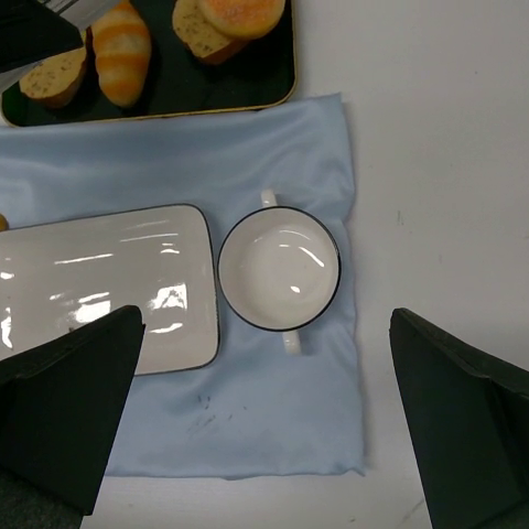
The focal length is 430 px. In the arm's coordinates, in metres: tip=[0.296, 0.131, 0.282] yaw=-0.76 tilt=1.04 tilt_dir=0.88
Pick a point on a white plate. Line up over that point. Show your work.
White plate: pixel (36, 281)
Spot straight below the gripper: (307, 326)
Gap right in the picture ≈ -0.270 m
Gap up in the picture ≈ 0.043 m
Picture right, in the arm's axes = (cos(yaw), sin(yaw)) = (cos(-0.76), sin(-0.76)) = (0.725, -0.689)
Picture up, in the arm's axes = (-sin(yaw), cos(yaw)) = (0.689, 0.725)
Move = gap right × picture right + gap up × picture up = -0.270 × (0.725, -0.689) + 0.043 × (0.689, 0.725) = (-0.166, 0.217) m
Target = tip + move = (0.296, 0.131) + (-0.166, 0.217) = (0.130, 0.348) m
Distance to move = √((-0.166)² + 0.217²) = 0.273 m
Lined up to begin with (within 0.02 m)? 0.273 ≥ 0.02, so no
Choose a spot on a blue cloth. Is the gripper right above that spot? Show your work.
Blue cloth: pixel (262, 412)
Spot straight below the gripper: (307, 326)
Gap right in the picture ≈ -0.044 m
Gap up in the picture ≈ -0.078 m
Picture right, in the arm's axes = (cos(yaw), sin(yaw)) = (cos(-0.76), sin(-0.76)) = (0.725, -0.689)
Picture up, in the arm's axes = (-sin(yaw), cos(yaw)) = (0.689, 0.725)
Move = gap right × picture right + gap up × picture up = -0.044 × (0.725, -0.689) + (-0.078) × (0.689, 0.725) = (-0.086, -0.026) m
Target = tip + move = (0.296, 0.131) + (-0.086, -0.026) = (0.210, 0.105) m
Distance to move = √((-0.086)² + (-0.026)²) = 0.090 m
Lined up (within 0.02 m)? 0.090 ≥ 0.02, so no
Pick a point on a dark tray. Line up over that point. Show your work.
Dark tray: pixel (257, 79)
Spot straight below the gripper: (307, 326)
Gap right in the picture ≈ -0.052 m
Gap up in the picture ≈ 0.251 m
Picture right, in the arm's axes = (cos(yaw), sin(yaw)) = (cos(-0.76), sin(-0.76)) = (0.725, -0.689)
Picture up, in the arm's axes = (-sin(yaw), cos(yaw)) = (0.689, 0.725)
Move = gap right × picture right + gap up × picture up = -0.052 × (0.725, -0.689) + 0.251 × (0.689, 0.725) = (0.135, 0.218) m
Target = tip + move = (0.296, 0.131) + (0.135, 0.218) = (0.431, 0.349) m
Distance to move = √(0.135² + 0.218²) = 0.256 m
Lined up to begin with (within 0.02 m)? 0.256 ≥ 0.02, so no
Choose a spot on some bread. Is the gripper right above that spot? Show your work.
Bread: pixel (240, 19)
Spot straight below the gripper: (307, 326)
Gap right in the picture ≈ -0.058 m
Gap up in the picture ≈ 0.279 m
Picture right, in the arm's axes = (cos(yaw), sin(yaw)) = (cos(-0.76), sin(-0.76)) = (0.725, -0.689)
Picture up, in the arm's axes = (-sin(yaw), cos(yaw)) = (0.689, 0.725)
Move = gap right × picture right + gap up × picture up = -0.058 × (0.725, -0.689) + 0.279 × (0.689, 0.725) = (0.150, 0.242) m
Target = tip + move = (0.296, 0.131) + (0.150, 0.242) = (0.446, 0.373) m
Distance to move = √(0.150² + 0.242²) = 0.285 m
Lined up (within 0.02 m)? 0.285 ≥ 0.02, so no
